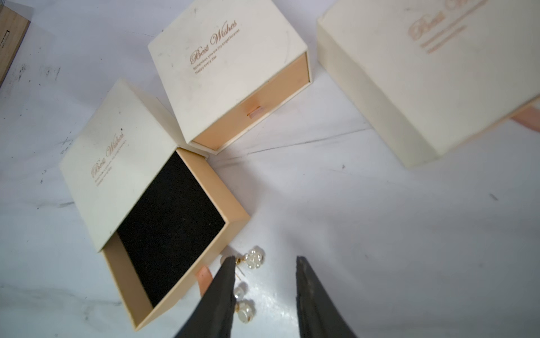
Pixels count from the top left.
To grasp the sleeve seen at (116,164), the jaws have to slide left.
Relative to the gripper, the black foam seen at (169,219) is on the left.
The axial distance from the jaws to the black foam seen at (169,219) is 4.5 cm.
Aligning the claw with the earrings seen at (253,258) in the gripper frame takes 0.8 cm left and 2.7 cm down.
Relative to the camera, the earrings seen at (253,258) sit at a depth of 13.3 cm.
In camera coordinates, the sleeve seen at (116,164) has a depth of 14.0 cm.
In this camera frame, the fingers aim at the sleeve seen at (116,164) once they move up.
